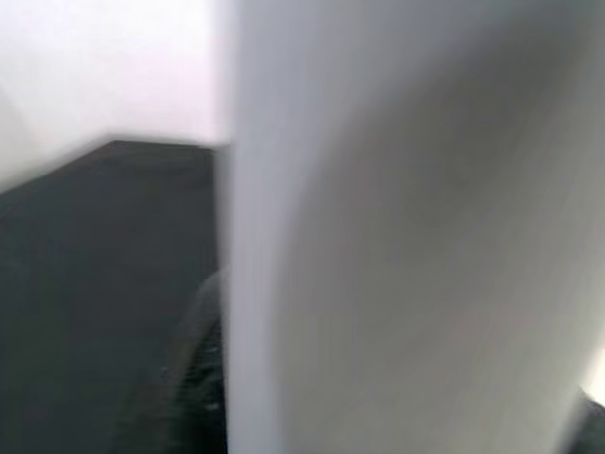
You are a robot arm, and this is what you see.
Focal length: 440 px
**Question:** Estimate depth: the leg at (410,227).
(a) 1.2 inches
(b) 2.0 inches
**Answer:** b

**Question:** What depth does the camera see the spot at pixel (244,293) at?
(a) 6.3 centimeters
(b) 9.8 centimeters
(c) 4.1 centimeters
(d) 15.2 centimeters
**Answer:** a

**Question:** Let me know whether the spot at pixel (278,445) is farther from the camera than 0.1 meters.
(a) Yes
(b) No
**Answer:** b

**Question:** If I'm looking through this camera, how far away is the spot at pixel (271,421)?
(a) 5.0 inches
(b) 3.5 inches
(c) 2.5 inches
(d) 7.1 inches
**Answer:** c

